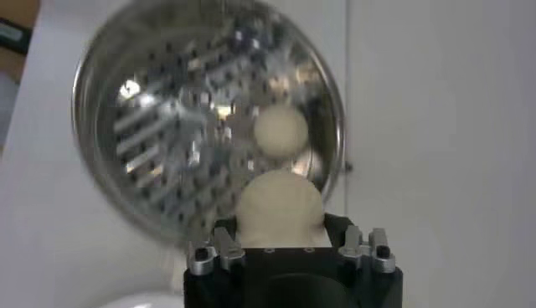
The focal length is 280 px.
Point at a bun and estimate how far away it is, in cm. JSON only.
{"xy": [281, 130], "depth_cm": 36.0}
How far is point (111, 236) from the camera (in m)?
0.424
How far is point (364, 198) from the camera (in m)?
0.565
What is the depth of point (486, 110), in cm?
38.9
